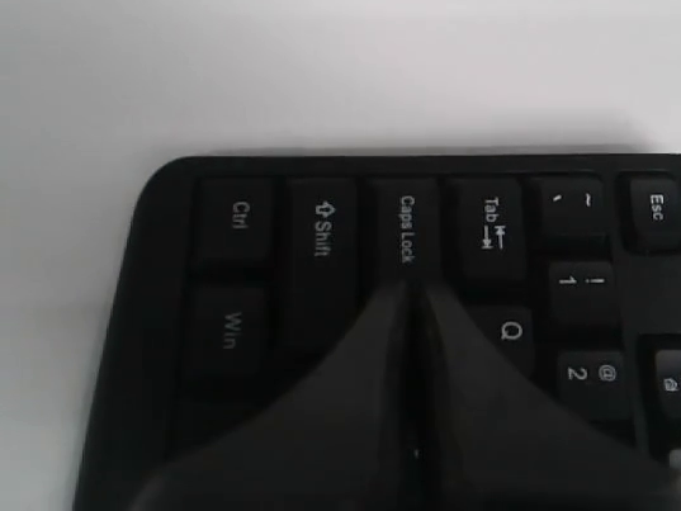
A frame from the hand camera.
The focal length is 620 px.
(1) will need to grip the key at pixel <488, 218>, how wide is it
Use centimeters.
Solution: 1.5 cm
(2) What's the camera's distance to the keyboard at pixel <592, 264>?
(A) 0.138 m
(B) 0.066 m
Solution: A
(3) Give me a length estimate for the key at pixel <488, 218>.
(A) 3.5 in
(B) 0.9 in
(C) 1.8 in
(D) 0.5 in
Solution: B
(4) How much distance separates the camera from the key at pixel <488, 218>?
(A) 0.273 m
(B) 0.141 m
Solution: B
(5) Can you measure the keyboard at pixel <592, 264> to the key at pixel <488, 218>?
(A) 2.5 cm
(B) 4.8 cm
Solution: A
